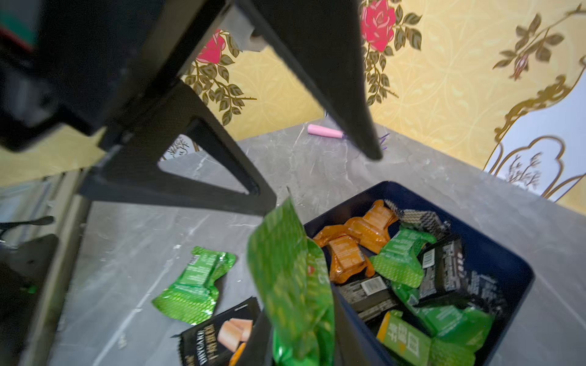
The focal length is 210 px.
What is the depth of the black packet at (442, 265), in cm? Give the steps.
Real size ≈ 6.7 cm
Opposite edges: (441, 240), (444, 305)
Size in pixels = √((444 - 441)² + (305 - 240)²) = 65 px
Depth = focal length · real size / size in pixels = 210 · 6.7 / 65 = 21.6 cm
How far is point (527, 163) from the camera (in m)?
0.396
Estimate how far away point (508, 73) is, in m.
0.385
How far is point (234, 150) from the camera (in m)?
0.114
